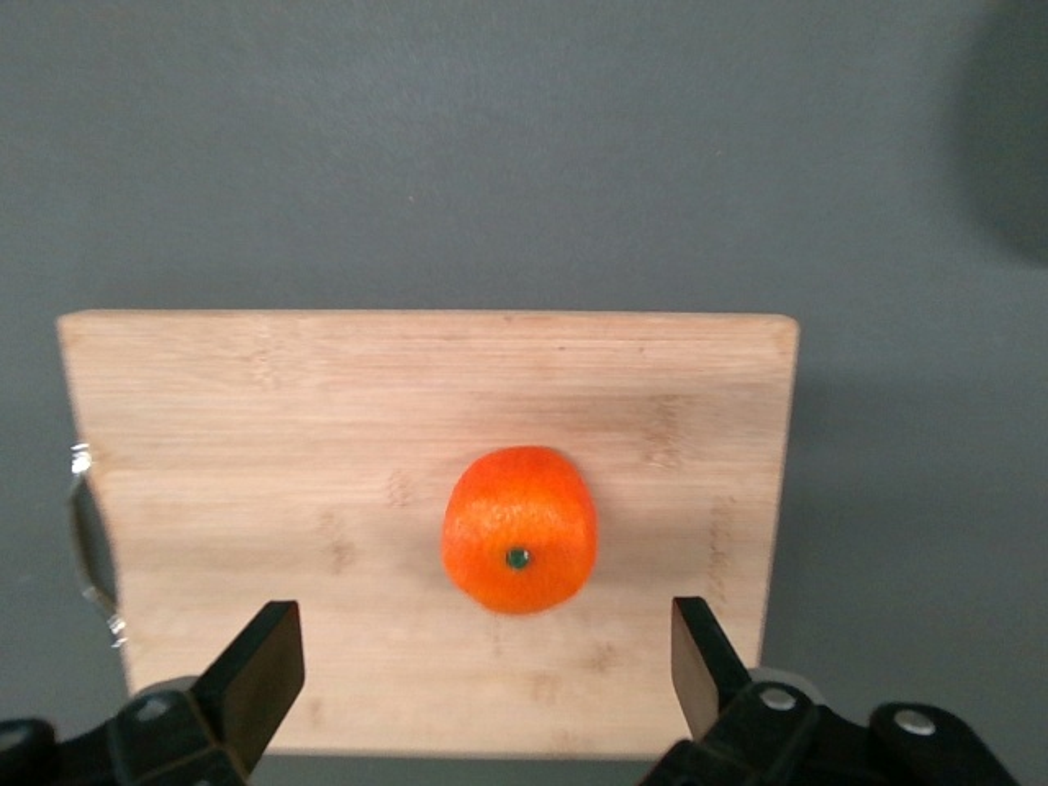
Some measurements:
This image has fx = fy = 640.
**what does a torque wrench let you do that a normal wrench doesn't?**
it lets you tighten a bolt to a specific torque.

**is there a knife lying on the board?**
no, there isn't.

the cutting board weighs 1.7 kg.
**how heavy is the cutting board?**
1.7 kg

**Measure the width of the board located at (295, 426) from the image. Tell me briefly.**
Measured across, the board located at (295, 426) comes to 33.1 centimetres.

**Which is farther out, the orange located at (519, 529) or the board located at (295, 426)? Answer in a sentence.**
Ranking the orange located at (519, 529) and the board located at (295, 426) by depth, the farther comes out as the board.

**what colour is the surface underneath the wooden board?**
it's a dull grey.

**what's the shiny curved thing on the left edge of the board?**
it's a metal handle.

